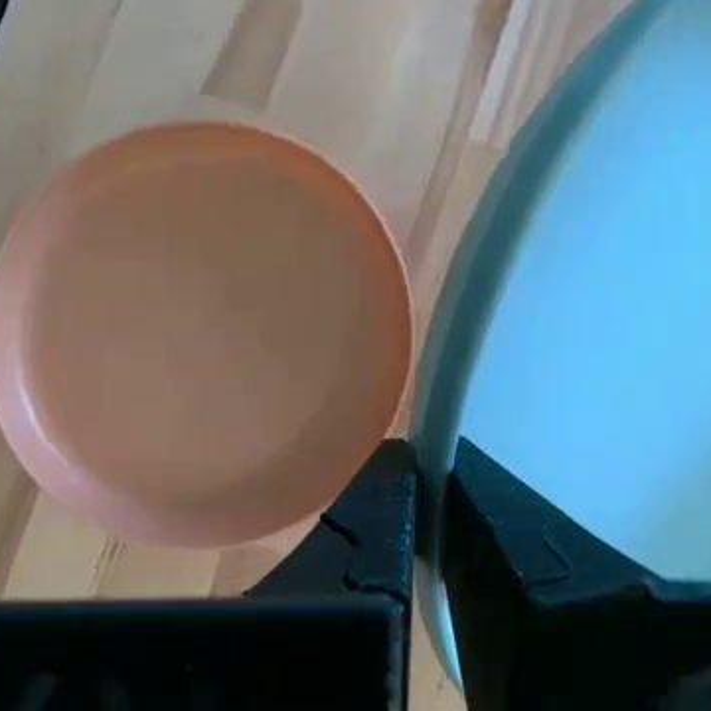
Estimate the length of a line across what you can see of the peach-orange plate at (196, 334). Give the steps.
True size ≈ 18.6 cm
Edges: (180, 126), (212, 543)
Size in pixels = sqrt((212 - 180)^2 + (543 - 126)^2) = 418 px
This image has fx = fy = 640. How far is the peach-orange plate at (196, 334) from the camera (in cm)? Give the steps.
Distance from the camera = focal length * true size / size in pixels = 640 * 18.6 / 418 = 28.5 cm
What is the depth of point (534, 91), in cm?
30.5
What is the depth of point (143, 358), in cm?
29.3
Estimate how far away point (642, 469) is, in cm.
15.3
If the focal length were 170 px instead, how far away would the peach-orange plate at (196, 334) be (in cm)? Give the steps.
Distance from the camera = focal length * true size / size in pixels = 170 * 18.6 / 418 = 7.6 cm
